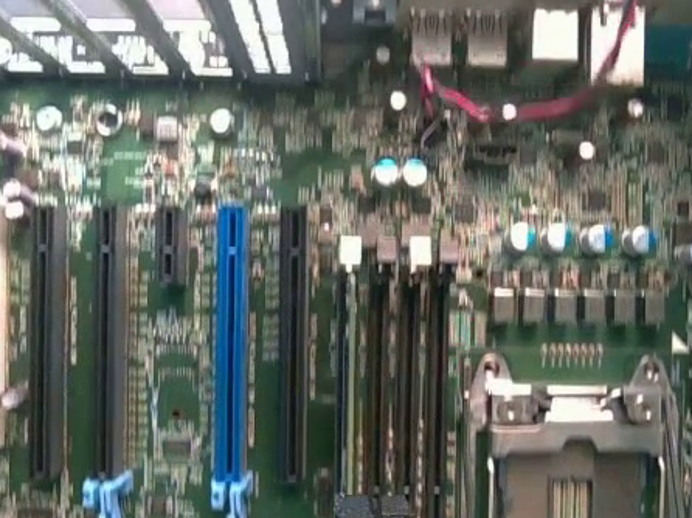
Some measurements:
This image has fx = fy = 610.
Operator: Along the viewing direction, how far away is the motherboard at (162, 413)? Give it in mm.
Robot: 206 millimeters.
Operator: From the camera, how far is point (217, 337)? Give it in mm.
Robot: 201 millimeters.
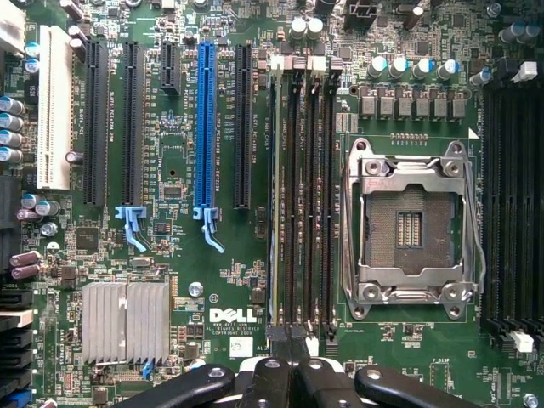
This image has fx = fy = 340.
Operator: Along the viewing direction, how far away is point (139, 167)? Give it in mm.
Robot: 186 millimeters.
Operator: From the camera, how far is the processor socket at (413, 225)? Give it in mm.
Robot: 191 millimeters.
